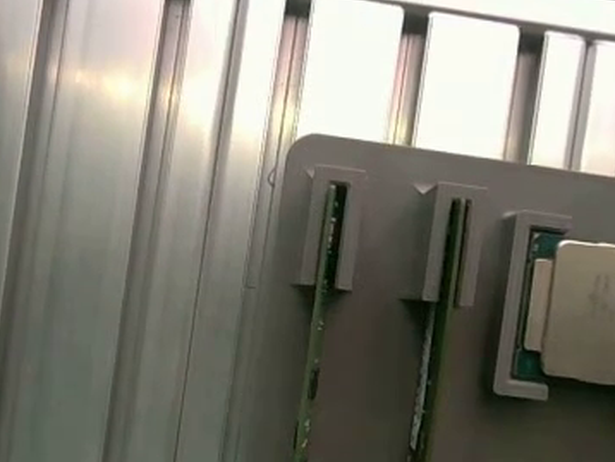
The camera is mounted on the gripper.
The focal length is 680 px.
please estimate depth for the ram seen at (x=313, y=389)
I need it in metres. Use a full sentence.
Relative to the camera, the ram seen at (x=313, y=389) sits at a depth of 0.203 m.
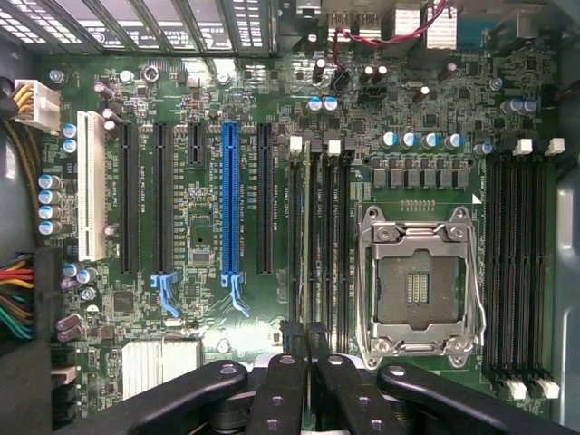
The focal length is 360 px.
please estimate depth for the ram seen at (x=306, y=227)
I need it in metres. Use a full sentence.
Relative to the camera, the ram seen at (x=306, y=227) sits at a depth of 0.213 m.
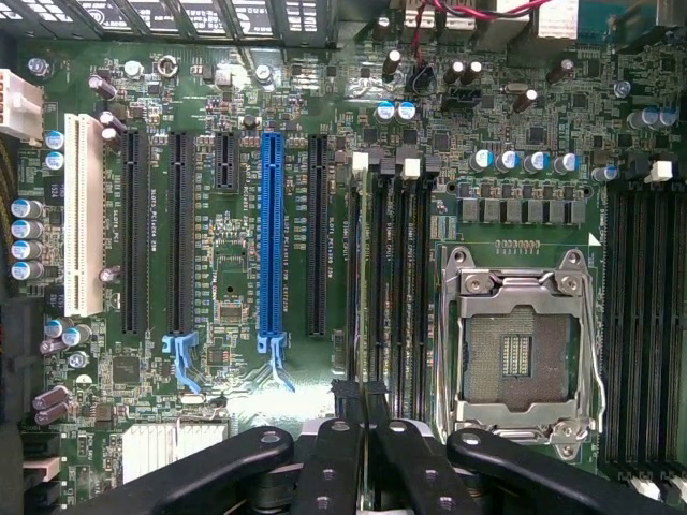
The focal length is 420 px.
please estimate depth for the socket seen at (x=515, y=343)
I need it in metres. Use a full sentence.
Relative to the camera, the socket seen at (x=515, y=343) sits at a depth of 0.200 m.
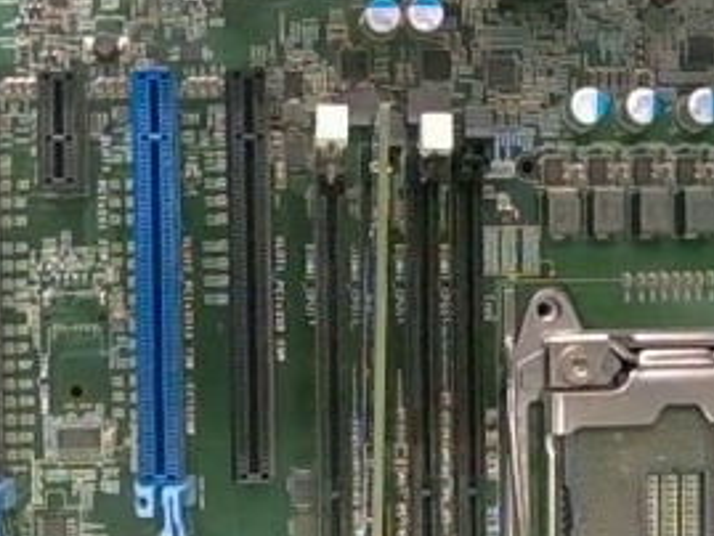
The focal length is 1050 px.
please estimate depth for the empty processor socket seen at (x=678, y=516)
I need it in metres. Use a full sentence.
Relative to the camera, the empty processor socket seen at (x=678, y=516) sits at a depth of 0.238 m.
